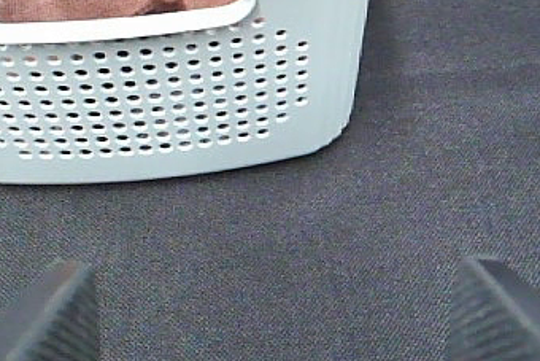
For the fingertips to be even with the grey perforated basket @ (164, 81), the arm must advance 24.8 centimeters.
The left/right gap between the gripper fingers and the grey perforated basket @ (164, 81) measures 4.6 centimeters left.
